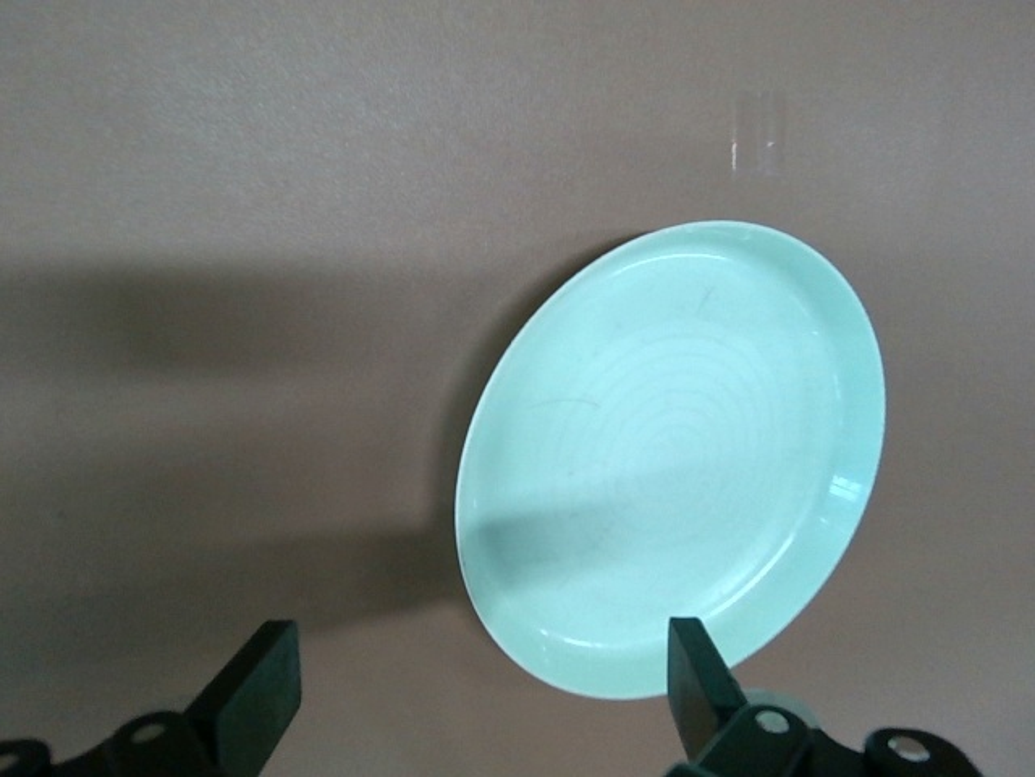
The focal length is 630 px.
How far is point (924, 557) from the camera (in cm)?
32.4
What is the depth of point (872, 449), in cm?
26.7
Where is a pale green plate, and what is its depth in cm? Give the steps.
Pixel: (673, 463)
Edges: (548, 682), (791, 237)
Apparent size = sqrt((791 - 548)**2 + (682 - 237)**2) = 507 px
Physical size ~ 18.7 cm
Depth = focal length * physical size / apparent size = 630 * 18.7 / 507 = 23.2 cm
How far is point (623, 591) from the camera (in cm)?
25.3
